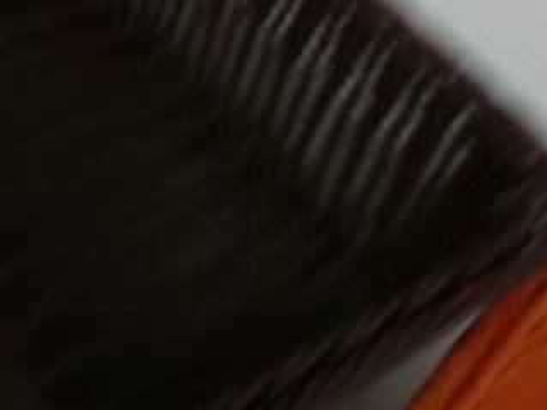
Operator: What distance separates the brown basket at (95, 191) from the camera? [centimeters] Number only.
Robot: 39.4
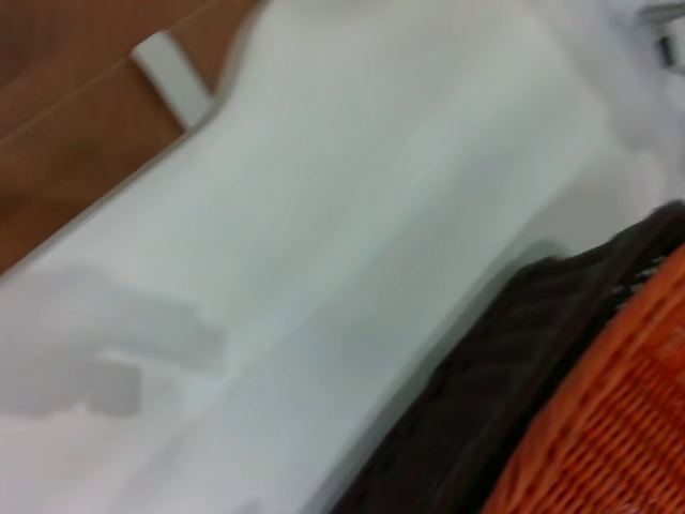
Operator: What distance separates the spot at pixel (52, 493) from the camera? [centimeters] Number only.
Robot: 25.7
